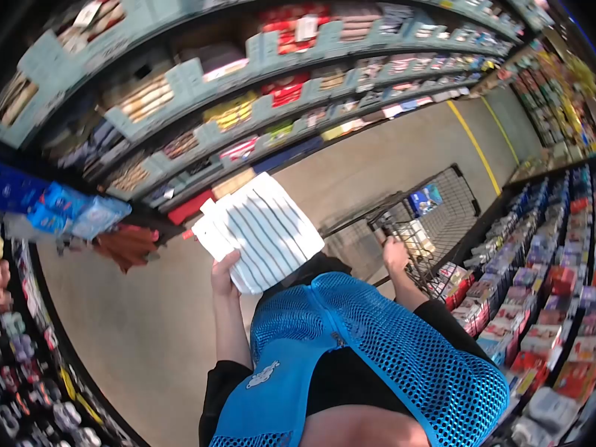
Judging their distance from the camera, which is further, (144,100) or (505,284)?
(505,284)

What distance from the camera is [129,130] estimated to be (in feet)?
1.413

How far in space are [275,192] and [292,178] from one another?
111.1 cm

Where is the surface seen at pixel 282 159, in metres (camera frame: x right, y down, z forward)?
(-0.098, -0.398, 1.381)

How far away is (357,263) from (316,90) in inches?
46.09

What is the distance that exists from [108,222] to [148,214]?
18.73 inches

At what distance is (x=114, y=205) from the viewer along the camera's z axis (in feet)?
1.822

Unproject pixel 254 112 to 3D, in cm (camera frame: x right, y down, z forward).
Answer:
(-14.9, -39.2, 72.8)

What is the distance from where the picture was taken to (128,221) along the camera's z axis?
2.816ft

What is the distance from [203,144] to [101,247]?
2.223ft

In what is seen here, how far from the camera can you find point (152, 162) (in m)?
0.633

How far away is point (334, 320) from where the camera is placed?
0.345m

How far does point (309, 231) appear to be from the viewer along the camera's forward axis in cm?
40.8

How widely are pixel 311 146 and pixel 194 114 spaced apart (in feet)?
3.160

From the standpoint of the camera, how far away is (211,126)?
2.160ft

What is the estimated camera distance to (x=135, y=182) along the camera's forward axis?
25.22 inches

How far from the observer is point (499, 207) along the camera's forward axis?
5.994ft

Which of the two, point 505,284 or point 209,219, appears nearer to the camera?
point 209,219

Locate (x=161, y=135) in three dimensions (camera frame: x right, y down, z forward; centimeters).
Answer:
(-39.6, -26.1, 54.4)

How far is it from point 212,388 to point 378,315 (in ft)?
1.035
